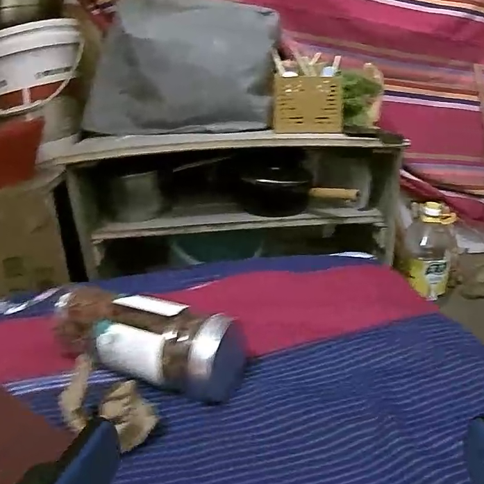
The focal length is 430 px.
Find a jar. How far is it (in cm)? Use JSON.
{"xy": [155, 340], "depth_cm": 26.4}
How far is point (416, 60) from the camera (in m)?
1.172
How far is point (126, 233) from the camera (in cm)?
94.0
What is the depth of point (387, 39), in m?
1.116
